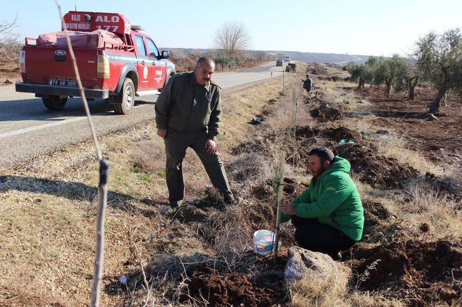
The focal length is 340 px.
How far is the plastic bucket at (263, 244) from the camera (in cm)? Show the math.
Edges: (263, 229), (263, 256)
True size: about 30.6 cm
Apparent size = 256 - 229 = 27 px
Distance from the camera = focal length * true size / apparent size = 340 * 30.6 / 27 = 385.3 cm
